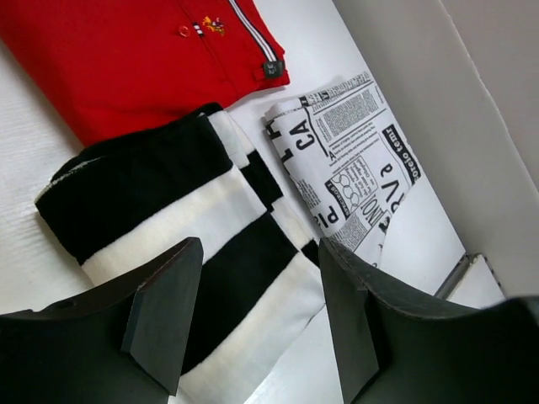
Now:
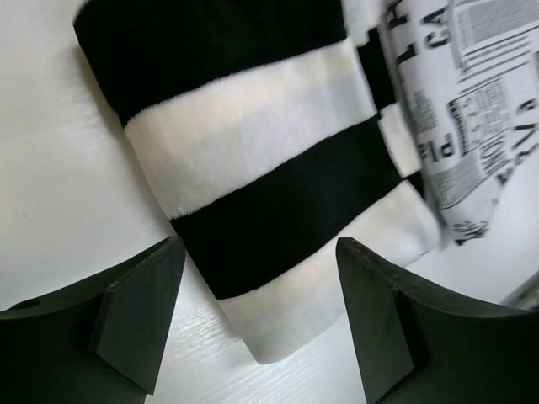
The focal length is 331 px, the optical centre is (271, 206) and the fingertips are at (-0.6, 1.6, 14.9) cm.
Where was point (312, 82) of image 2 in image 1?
[214, 201]
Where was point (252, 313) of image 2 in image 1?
[202, 382]
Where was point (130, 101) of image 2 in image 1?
[84, 248]
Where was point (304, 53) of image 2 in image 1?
[203, 184]
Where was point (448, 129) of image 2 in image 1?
[329, 202]
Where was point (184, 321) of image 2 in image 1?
out of view
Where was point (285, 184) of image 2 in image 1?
[207, 279]
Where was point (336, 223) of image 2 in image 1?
[252, 297]
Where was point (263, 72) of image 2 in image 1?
[177, 205]
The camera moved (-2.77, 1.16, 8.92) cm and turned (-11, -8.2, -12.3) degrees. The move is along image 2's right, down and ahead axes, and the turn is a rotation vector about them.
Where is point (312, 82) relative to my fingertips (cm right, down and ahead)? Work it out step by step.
Same point in image 1: (214, 201)
Lens distortion: small
Corrected for the turn = (214, 201) rotated by (11, 8.2, 12.3) degrees = (270, 130)
Shift in y = 130 - 82 = 48 px
Pixels from centre = 130 - 206 = -76 px
Depth = (focal length × move down - pixels from centre × move ahead) / shift = (331 × 1.16 - (-76) × 8.92) / 48 = (383.96 - (-677.92)) / 48 = 1061.88 / 48 = 22.1 cm
Right of the camera = (x - centre x) × depth / focal length = (312 - 271) × 22.1 / 331 = 2.7 cm
Down from the camera = (y - centre y) × depth / focal length = (82 - 206) × 22.1 / 331 = -8.3 cm
From the fingertips = (right, down, depth) - fingertips = (2.7, -8.3, 22.1) - (-0.6, 1.6, 14.9) = (3.3, -9.9, 7.2) cm
Between the fingers? no
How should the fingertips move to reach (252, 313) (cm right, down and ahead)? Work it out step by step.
Same point in image 1: (202, 382)
Lens distortion: small
Corrected for the turn = (202, 382) rotated by (11, 8.2, 12.3) degrees = (227, 293)
Shift in x = 227 - 252 = -25 px
Pixels from centre = 227 - 271 = -44 px
Depth = (focal length × move right - pixels from centre × move ahead) / shift = (331 × (-2.77) - (-44) × 8.92) / (-25) = (-916.87 - (-392.48)) / (-25) = -524.39 / (-25) = 21.0 cm
Right of the camera = (x - centre x) × depth / focal length = (252 - 271) × 21.0 / 331 = -1.2 cm
Down from the camera = (y - centre y) × depth / focal length = (313 - 206) × 21.0 / 331 = 6.8 cm
From the fingertips = (right, down, depth) - fingertips = (-1.2, 6.8, 21.0) - (-0.6, 1.6, 14.9) = (-0.6, 5.2, 6.1) cm
Between the fingers? no
